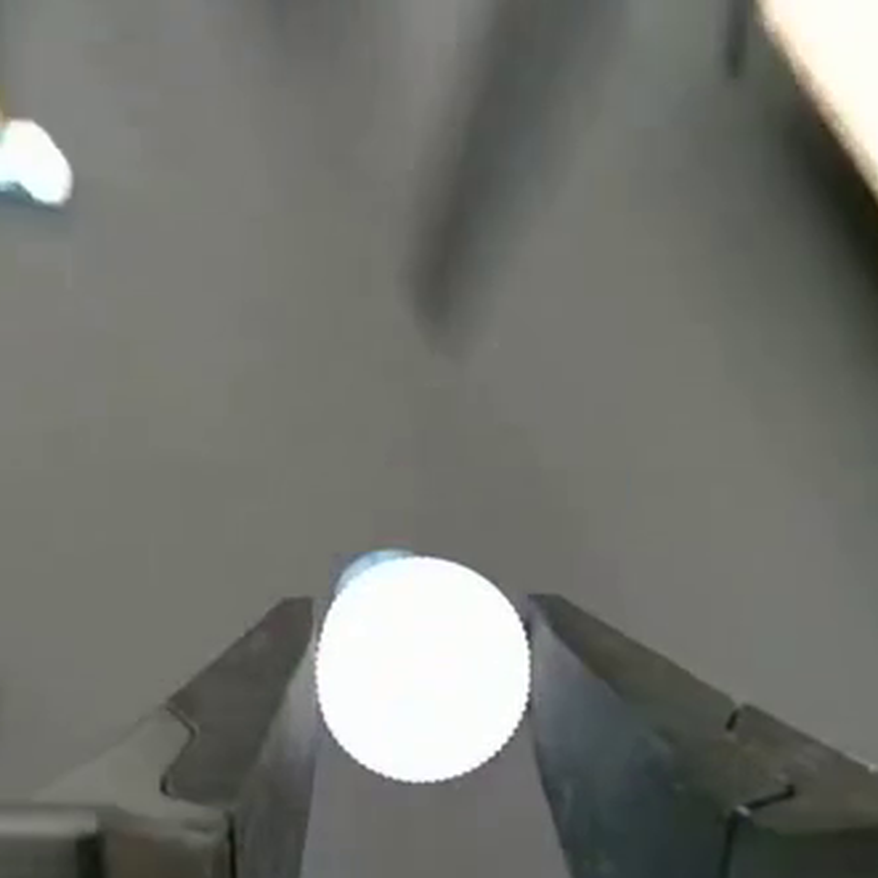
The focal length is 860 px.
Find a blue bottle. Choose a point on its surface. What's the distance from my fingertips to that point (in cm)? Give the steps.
Where the fingertips would meet: pixel (415, 627), depth: about 10.9 cm
Blue bottle: pixel (420, 664), depth: about 11.1 cm
Ahead = object depth - fingertip depth = 11.1 - 10.9 = 0.2 cm
Right of the fingertips: about 0.1 cm
Down from the fingertips: about 0.5 cm
Total distance = sqrt(ahead^2 + right^2 + down^2) = sqrt(0.2^2 + 0.1^2 + 0.5^2) = 0.5 cm
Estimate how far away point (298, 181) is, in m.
0.404
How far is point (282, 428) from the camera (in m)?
0.352
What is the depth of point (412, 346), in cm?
35.5
